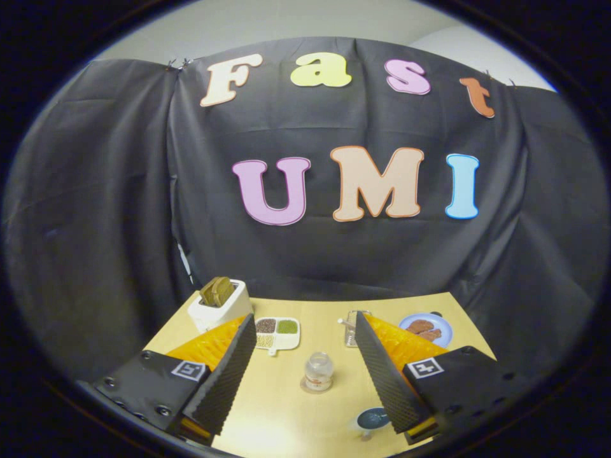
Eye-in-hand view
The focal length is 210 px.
Operator: closer to camera: the point at (x=307, y=260) or the round coaster at (x=312, y=388)?
Robot: the round coaster at (x=312, y=388)
Operator: Checking: how far is the blue plate at (x=427, y=328) from my camera right now?
Robot: 51 cm
Operator: Roughly how far is the point at (x=319, y=287) from the point at (x=408, y=269) in the actual scene?
Robot: 39 cm
Operator: Using depth, how far is the point at (x=305, y=260) from the round coaster at (x=312, y=388)?
Robot: 56 cm
Operator: The white toaster at (x=220, y=317) vs the point at (x=305, y=260): is the first one nearer the camera? (Y/N)
Robot: Y
Operator: I want to know how far the blue plate at (x=427, y=328) is from the point at (x=322, y=214).
Robot: 59 cm
